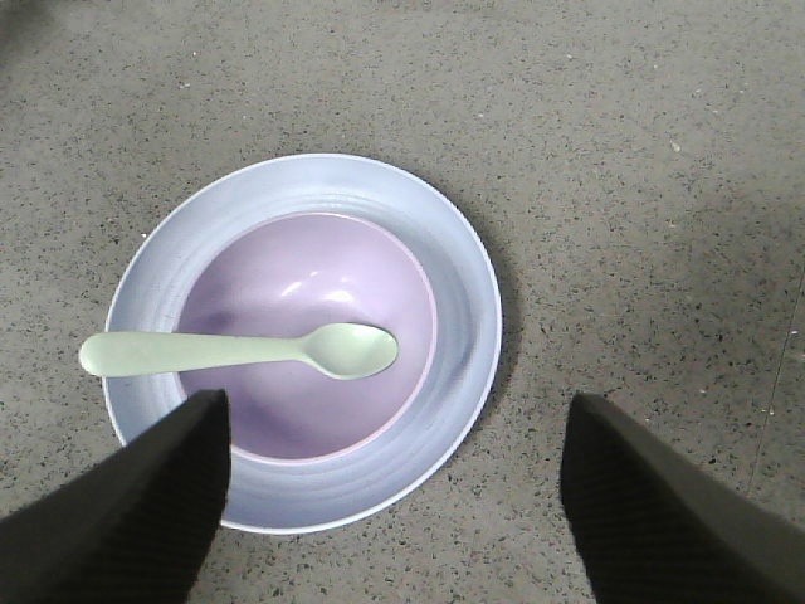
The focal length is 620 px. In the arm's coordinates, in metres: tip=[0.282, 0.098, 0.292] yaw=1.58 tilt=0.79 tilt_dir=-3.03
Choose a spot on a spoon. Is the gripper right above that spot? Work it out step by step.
Spoon: pixel (347, 351)
Spot straight below the gripper: (430, 512)
Gap right in the image ~ -0.044 m
Gap up in the image ~ 0.080 m
Image right, in the arm's axes = (cos(yaw), sin(yaw)) = (cos(1.58), sin(1.58)) = (-0.009, 1.000)
Image up, in the arm's axes = (-sin(yaw), cos(yaw)) = (-1.000, -0.009)
Move = gap right * image right + gap up * image up = -0.044 * (-0.009, 1.000) + 0.080 * (-1.000, -0.009) = (-0.080, -0.045) m
Target = tip + move = (0.282, 0.098) + (-0.080, -0.045) = (0.202, 0.053) m
Length of the move = sqrt((-0.080)**2 + (-0.045)**2) = 0.092 m
Lined up (within 0.02 m)? 0.092 >= 0.02, so no
